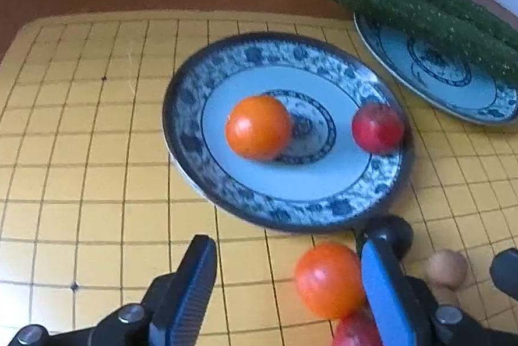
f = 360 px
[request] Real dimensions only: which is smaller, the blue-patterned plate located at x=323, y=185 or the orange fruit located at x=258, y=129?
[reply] The orange fruit
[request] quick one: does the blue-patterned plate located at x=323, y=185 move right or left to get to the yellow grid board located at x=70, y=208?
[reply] Left
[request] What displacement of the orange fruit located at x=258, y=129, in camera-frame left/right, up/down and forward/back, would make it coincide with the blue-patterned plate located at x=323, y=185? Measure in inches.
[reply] Right 1.3 inches, down 1.1 inches, forward 0.8 inches
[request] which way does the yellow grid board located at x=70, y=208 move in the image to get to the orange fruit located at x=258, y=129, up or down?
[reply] Up
